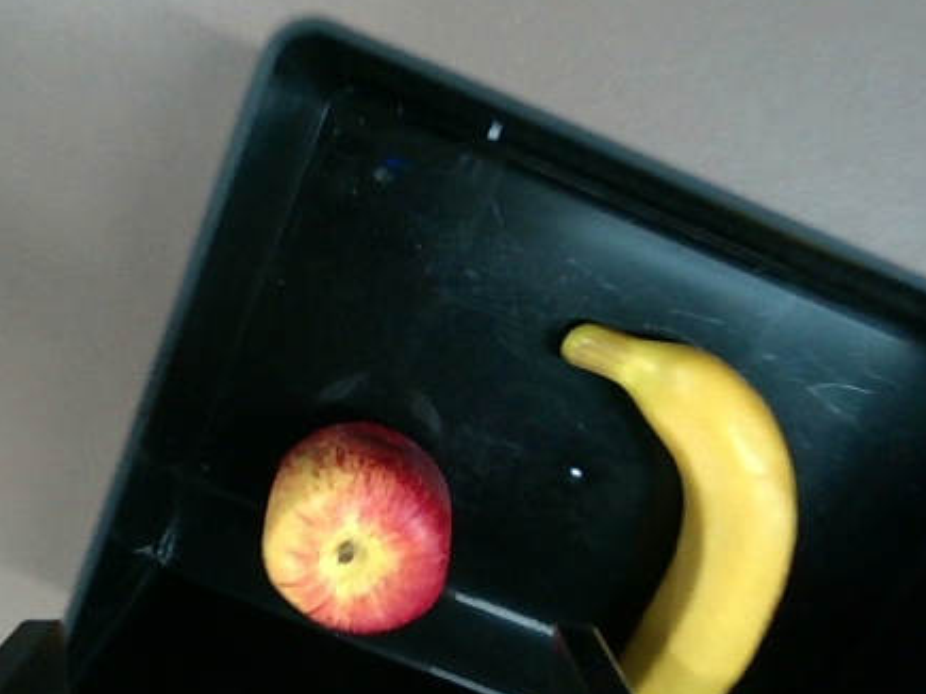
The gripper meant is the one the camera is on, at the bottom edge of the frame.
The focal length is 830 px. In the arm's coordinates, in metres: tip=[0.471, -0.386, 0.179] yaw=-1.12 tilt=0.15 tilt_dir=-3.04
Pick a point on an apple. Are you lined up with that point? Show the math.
Apple: pixel (360, 511)
Where the gripper would land: (349, 447)
Gap right in the image ~ 0.005 m
Gap up in the image ~ -0.018 m
Image right, in the arm's axes = (cos(yaw), sin(yaw)) = (cos(-1.12), sin(-1.12)) = (0.436, -0.900)
Image up, in the arm's axes = (-sin(yaw), cos(yaw)) = (0.900, 0.436)
Move = gap right * image right + gap up * image up = 0.005 * (0.436, -0.900) + (-0.018) * (0.900, 0.436) = (-0.014, -0.012) m
New position = tip + move = (0.471, -0.386) + (-0.014, -0.012) = (0.457, -0.398) m
Distance to move = sqrt((-0.014)**2 + (-0.012)**2) = 0.018 m
Lined up (within 0.02 m)? 0.018 < 0.02, so yes
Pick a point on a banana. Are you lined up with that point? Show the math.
Banana: pixel (705, 622)
Where the gripper would land: (349, 447)
Gap right in the image ~ 0.136 m
Gap up in the image ~ -0.076 m
Image right, in the arm's axes = (cos(yaw), sin(yaw)) = (cos(-1.12), sin(-1.12)) = (0.436, -0.900)
Image up, in the arm's axes = (-sin(yaw), cos(yaw)) = (0.900, 0.436)
Move = gap right * image right + gap up * image up = 0.136 * (0.436, -0.900) + (-0.076) * (0.900, 0.436) = (-0.009, -0.156) m
New position = tip + move = (0.471, -0.386) + (-0.009, -0.156) = (0.462, -0.542) m
Distance to move = sqrt((-0.009)**2 + (-0.156)**2) = 0.156 m
Lined up (within 0.02 m)? 0.156 >= 0.02, so no
